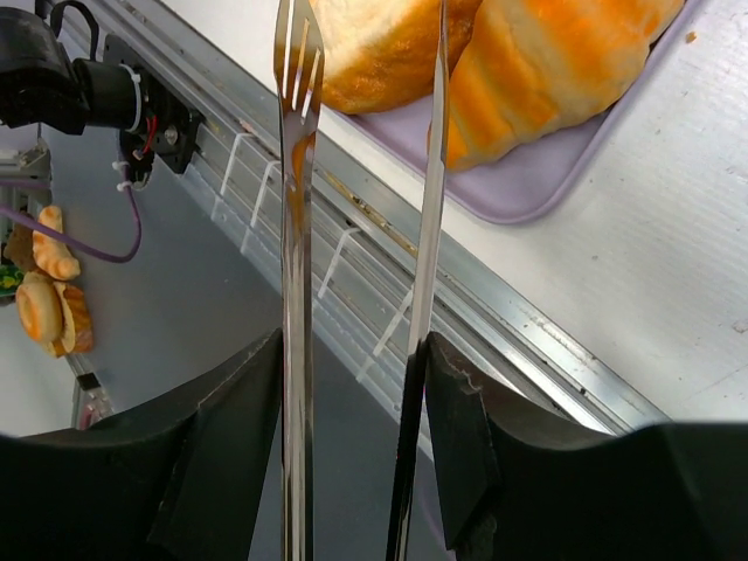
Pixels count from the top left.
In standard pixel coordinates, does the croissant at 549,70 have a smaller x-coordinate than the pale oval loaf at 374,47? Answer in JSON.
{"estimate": "no"}
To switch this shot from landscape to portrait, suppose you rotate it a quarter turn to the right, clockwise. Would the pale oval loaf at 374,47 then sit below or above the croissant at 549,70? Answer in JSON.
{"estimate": "above"}
